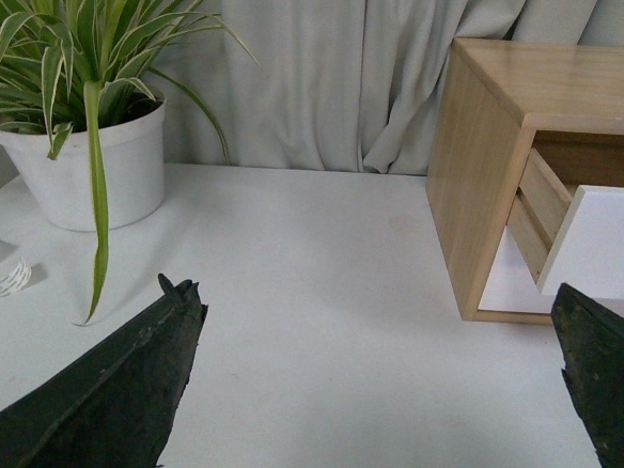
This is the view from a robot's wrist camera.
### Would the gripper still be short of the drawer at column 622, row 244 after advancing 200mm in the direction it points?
No.

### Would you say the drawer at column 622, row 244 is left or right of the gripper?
Right, no doubt.

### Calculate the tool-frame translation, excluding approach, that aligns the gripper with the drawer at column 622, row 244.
Go 159mm right and 70mm down.

